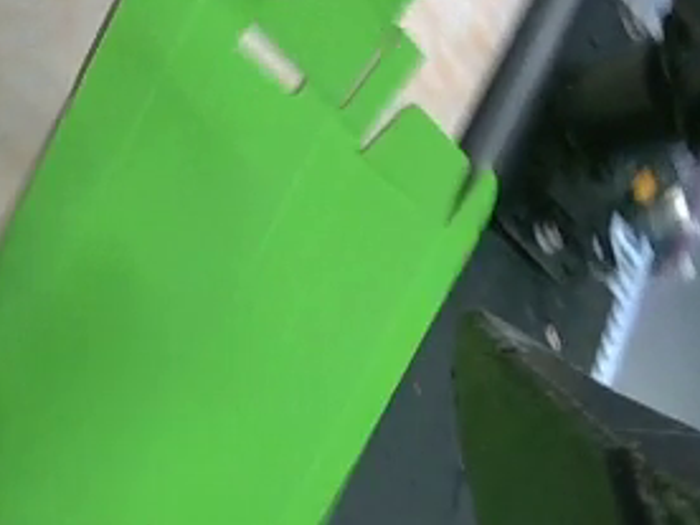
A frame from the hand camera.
Q: Under 10in from the camera, the spot at pixel (589, 247)?
A: no
Q: I want to know how far the spot at pixel (668, 206) is from the camera. Measure in inches. Digits only.
A: 23.7
Q: distance from camera to the spot at pixel (516, 57)? Measure in inches. Digits only.
A: 22.0
Q: depth of the spot at pixel (620, 300)
Measure in inches. Digits only.
A: 22.4
Q: Taking depth into account, what's the distance between the spot at pixel (21, 6) and the spot at pixel (3, 90)? Measure in inches. Digits only.
A: 1.5
Q: Distance, the spot at pixel (589, 247) to the spot at pixel (668, 206)? Measure in inches. Digits only.
A: 3.0
Q: Which is nearest the camera out of the spot at pixel (3, 90) and the spot at pixel (305, 107)?
A: spot at pixel (305, 107)
